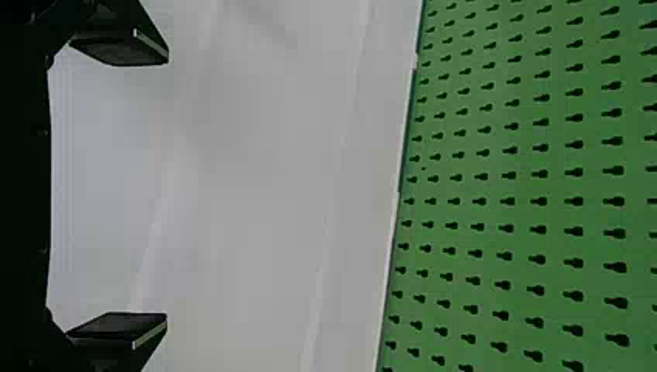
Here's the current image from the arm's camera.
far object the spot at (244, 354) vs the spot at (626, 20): The spot at (626, 20)
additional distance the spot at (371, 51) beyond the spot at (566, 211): 16 cm
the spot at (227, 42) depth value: 46 cm
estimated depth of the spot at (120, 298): 37 cm
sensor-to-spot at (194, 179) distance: 43 cm
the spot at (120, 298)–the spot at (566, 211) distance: 68 cm
